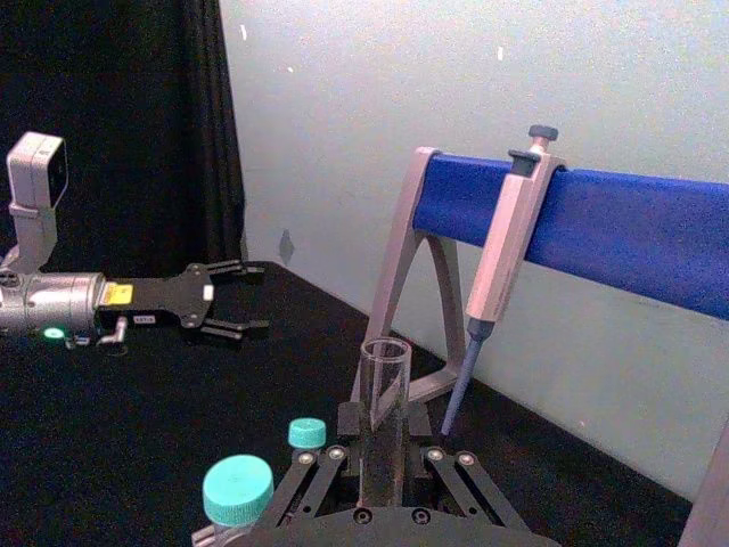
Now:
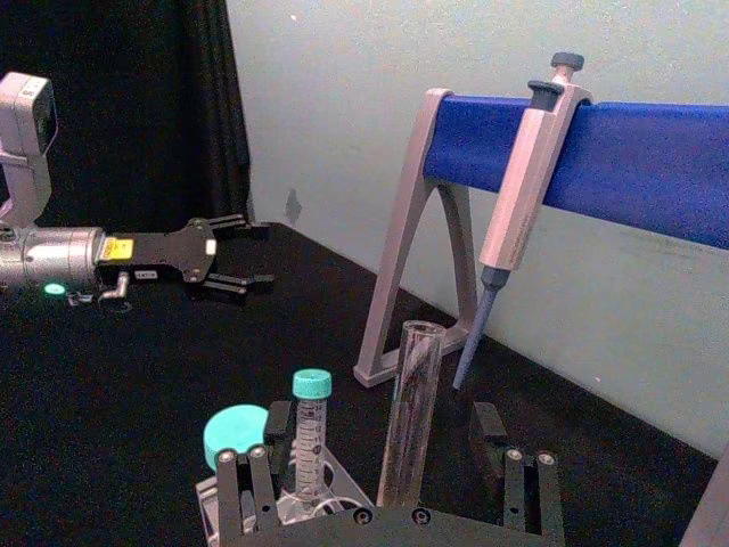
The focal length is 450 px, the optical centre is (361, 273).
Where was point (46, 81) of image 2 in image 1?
[60, 141]
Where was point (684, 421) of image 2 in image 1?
[667, 466]
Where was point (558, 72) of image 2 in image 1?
[535, 142]
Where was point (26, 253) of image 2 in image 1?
[29, 298]
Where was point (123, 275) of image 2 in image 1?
[122, 320]
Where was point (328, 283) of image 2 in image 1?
[321, 325]
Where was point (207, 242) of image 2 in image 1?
[205, 287]
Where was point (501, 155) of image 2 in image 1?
[486, 213]
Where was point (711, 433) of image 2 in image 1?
[693, 479]
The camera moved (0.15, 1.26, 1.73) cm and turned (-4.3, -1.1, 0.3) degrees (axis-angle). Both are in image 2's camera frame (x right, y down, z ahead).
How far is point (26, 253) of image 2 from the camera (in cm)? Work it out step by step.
Match in image 1: (29, 298)
Lens distortion: small
Without the rotation = (29, 298) rotated by (4.3, 1.1, -0.3) degrees = (43, 266)
Shift in x = 43 - 26 = 17 px
Pixels from centre = 43 - 361 = -318 px
Depth = (focal length × move right - pixels from centre × move ahead) / shift = (450 × 0.15 - (-318) × 1.73) / 17 = (67.5 - (-550.14)) / 17 = 617.64 / 17 = 36.3 cm
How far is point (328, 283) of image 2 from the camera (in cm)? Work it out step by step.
Match in image 1: (321, 325)
Lens distortion: small
Without the rotation = (321, 325) rotated by (4.3, 1.1, -0.3) degrees = (330, 291)
Shift in y = 291 - 283 = 8 px, too small to triangulate
Depth ≈ 66.4 cm
